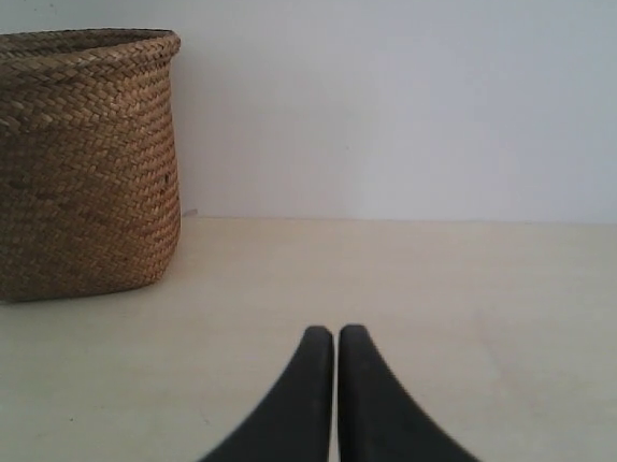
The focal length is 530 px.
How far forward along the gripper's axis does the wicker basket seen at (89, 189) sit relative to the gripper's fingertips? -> 35.2 cm
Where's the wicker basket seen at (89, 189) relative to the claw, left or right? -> left
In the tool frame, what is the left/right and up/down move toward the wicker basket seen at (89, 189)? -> left 21.9 cm, down 6.8 cm
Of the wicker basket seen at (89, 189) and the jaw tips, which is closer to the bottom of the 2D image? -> the jaw tips
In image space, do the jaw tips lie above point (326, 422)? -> yes
